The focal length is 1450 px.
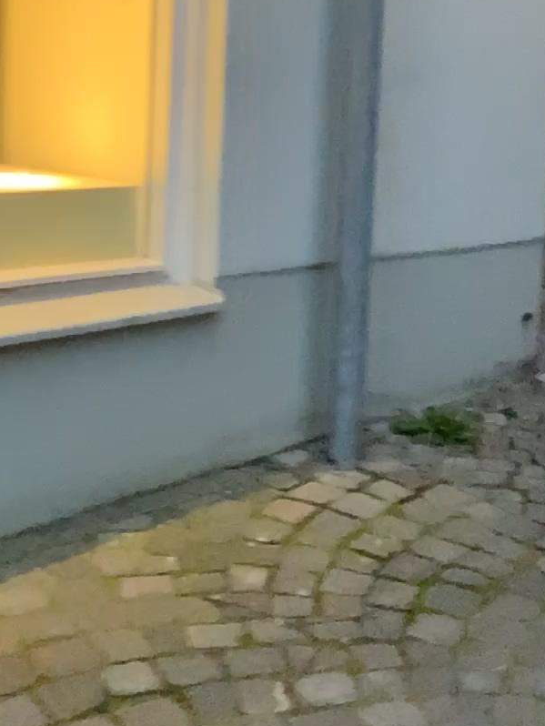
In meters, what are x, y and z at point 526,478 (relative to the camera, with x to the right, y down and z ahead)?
(0.58, 0.26, 3.35)

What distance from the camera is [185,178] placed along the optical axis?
3.10 m

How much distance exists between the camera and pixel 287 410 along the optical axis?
3.39 metres

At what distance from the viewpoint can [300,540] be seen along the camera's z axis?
2.93m

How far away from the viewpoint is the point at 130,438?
3064 mm

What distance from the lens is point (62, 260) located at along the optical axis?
9.86 feet

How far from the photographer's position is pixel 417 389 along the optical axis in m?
3.76

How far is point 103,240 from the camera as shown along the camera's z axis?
3.08m

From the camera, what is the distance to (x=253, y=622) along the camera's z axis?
260 centimetres

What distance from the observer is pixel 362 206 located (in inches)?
134
